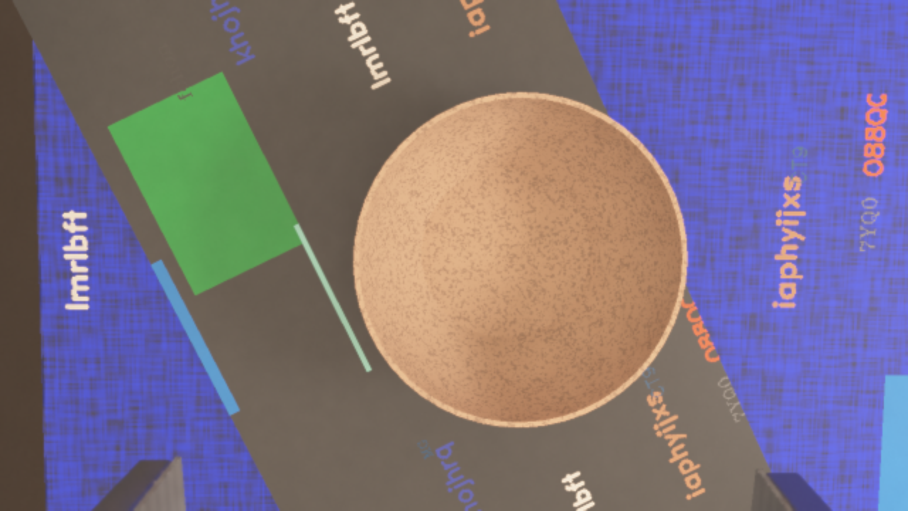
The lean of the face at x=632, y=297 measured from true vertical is 28°.
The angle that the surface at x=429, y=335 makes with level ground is 55°.
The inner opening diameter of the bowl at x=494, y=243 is 12 cm.
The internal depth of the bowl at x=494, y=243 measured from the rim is 5 cm.
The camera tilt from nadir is 5°.
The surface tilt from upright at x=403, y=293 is 36°.
